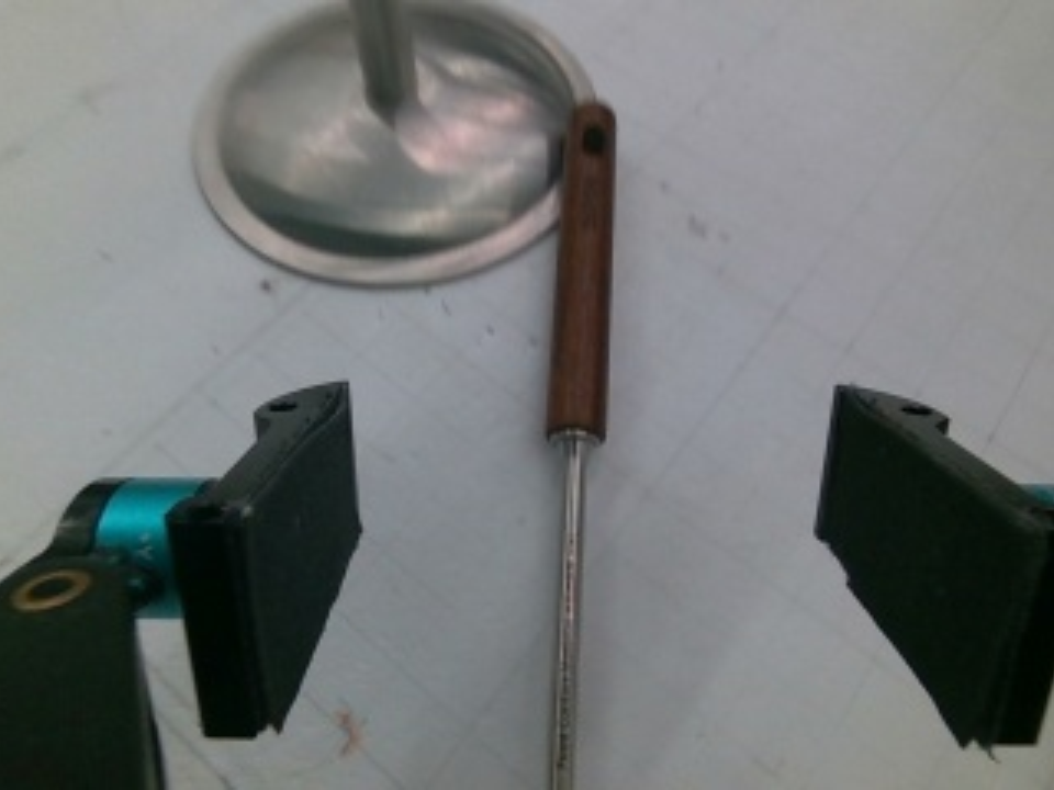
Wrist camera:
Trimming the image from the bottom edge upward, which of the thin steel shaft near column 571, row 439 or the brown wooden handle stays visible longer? The brown wooden handle.
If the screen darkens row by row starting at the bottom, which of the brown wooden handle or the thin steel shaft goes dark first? The thin steel shaft.
